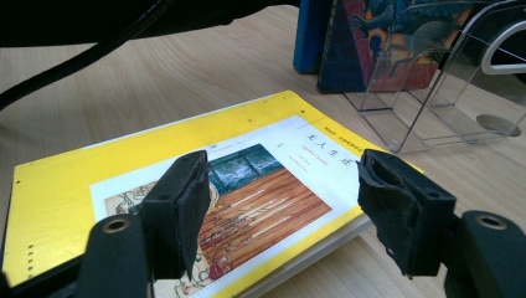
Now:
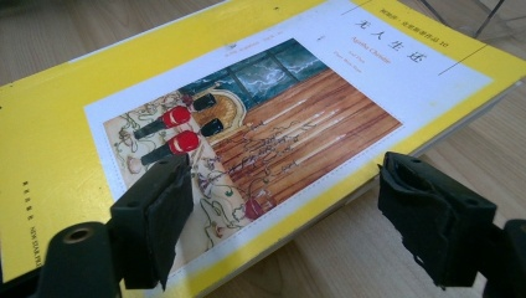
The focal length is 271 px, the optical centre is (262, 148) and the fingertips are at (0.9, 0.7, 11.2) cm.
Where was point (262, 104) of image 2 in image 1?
[231, 192]
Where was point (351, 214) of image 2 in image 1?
[300, 287]
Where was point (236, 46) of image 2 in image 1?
[216, 146]
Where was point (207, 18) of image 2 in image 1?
[197, 123]
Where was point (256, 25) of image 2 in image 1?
[233, 132]
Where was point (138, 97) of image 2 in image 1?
[135, 180]
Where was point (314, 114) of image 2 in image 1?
[269, 201]
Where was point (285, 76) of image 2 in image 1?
[251, 171]
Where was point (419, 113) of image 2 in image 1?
[345, 202]
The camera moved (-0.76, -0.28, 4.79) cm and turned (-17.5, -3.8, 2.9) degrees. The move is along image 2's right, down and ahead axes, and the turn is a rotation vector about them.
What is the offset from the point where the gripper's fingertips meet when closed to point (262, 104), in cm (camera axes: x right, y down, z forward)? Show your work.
In image 1: (231, 192)
Lens distortion: small, but the point shifts too little to triangulate reliably
Estimated depth ≈ 12.8 cm
Right of the camera = (x - centre x) · depth / focal length = (262 - 262) · 12.8 / 271 = 0.0 cm
Down from the camera = (y - centre y) · depth / focal length = (104 - 148) · 12.8 / 271 = -2.1 cm
Offset = (right, down, depth) - fingertips = (0.0, -2.1, 12.8) - (0.9, 0.7, 11.2) = (-0.9, -2.8, 1.6) cm
If I closed now, would that point be between the fingertips? no
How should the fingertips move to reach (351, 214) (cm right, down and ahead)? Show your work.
In image 1: (300, 287)
Lens distortion: small
With the camera's turn undone = (300, 287) rotated by (17.5, 3.8, -2.9) degrees = (318, 193)
Disparity in x = 318 - 351 = -33 px
Pixels from centre = 318 - 262 = 56 px
Depth = (focal length · move right - pixels from centre · move ahead) / disparity = (271 · (-0.76) - 56 · 4.79) / (-33) = (-205.96 - 268.24) / (-33) = -474.2 / (-33) = 14.4 cm
Right of the camera = (x - centre x) · depth / focal length = (351 - 262) · 14.4 / 271 = 4.7 cm
Down from the camera = (y - centre y) · depth / focal length = (214 - 148) · 14.4 / 271 = 3.5 cm
Offset = (right, down, depth) - fingertips = (4.7, 3.5, 14.4) - (0.9, 0.7, 11.2) = (3.8, 2.8, 3.2) cm
If I closed now, would that point be between the fingertips? no
